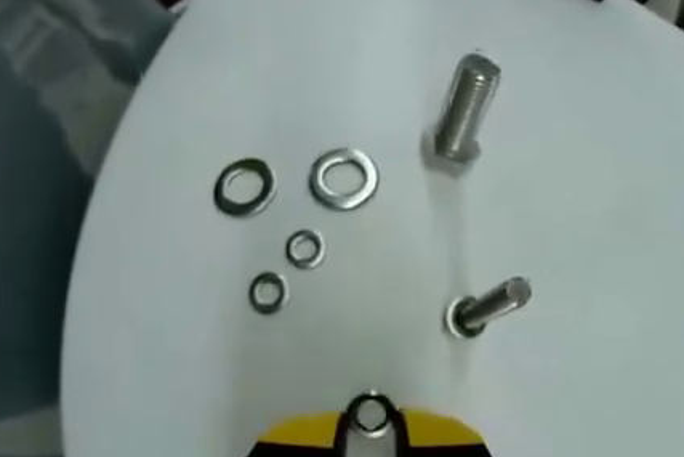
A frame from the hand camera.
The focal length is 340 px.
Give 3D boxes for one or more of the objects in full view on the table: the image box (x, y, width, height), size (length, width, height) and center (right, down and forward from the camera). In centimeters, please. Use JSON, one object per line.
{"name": "metal bolt", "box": [433, 53, 68, 111], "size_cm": [2.2, 1.9, 6.7], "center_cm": [5.8, -5.2, 15.1]}
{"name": "metal bolt", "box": [445, 277, 87, 61], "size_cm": [1.8, 1.5, 6.0], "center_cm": [5.4, 2.9, 11.9]}

